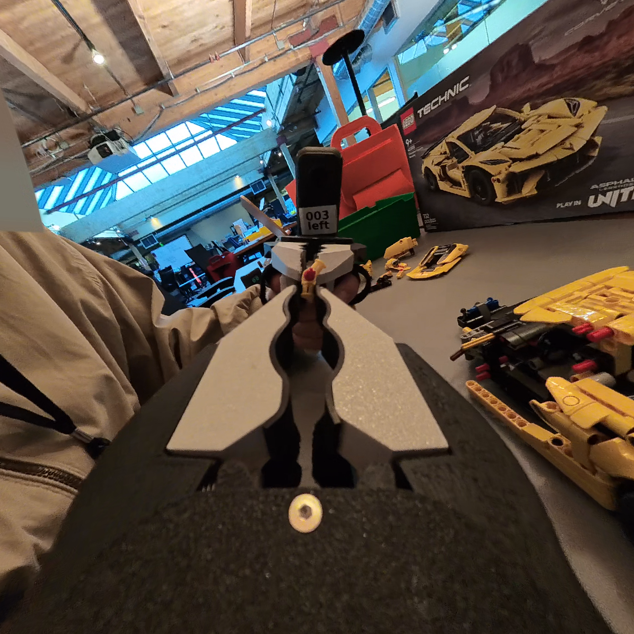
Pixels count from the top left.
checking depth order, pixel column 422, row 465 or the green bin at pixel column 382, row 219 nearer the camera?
pixel column 422, row 465
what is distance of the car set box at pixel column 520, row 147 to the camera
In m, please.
~0.431 metres
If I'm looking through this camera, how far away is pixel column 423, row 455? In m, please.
~0.063 metres
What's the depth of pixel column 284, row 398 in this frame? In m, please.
~0.076 metres
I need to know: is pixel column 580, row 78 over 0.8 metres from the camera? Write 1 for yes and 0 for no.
0
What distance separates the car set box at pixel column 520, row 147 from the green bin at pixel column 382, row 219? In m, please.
~0.268 metres
